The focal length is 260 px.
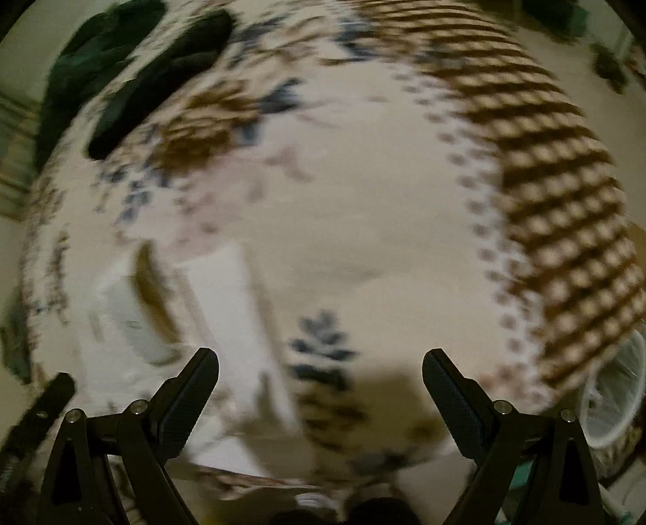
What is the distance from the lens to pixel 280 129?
0.814 ft

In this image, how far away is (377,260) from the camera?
8.08 inches

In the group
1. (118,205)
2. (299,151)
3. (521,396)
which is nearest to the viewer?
(521,396)

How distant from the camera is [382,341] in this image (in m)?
0.196

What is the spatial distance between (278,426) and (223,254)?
6.55 inches

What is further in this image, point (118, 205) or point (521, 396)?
point (118, 205)

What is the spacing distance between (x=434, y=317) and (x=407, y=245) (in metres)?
0.059

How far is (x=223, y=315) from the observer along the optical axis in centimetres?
22.5

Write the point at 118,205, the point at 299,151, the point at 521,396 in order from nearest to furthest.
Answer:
the point at 521,396, the point at 299,151, the point at 118,205

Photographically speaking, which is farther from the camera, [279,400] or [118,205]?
[118,205]

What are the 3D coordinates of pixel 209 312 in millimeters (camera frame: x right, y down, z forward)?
(-106, 46, 228)

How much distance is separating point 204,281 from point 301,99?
0.219 m

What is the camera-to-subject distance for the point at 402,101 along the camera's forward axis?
0.219 m

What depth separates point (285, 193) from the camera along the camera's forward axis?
230 millimetres

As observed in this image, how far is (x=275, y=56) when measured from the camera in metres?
0.283

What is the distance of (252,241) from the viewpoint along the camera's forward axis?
23.2 cm

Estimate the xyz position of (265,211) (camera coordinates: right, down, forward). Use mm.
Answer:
(-52, -47, 233)

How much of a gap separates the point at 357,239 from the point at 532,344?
17.6 centimetres

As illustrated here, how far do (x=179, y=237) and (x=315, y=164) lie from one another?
166 millimetres

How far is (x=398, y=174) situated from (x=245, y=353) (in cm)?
20.3

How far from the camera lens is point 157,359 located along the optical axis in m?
0.244

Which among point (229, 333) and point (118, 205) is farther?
point (118, 205)

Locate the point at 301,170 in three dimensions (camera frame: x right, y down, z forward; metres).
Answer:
(-0.019, -0.084, 0.230)
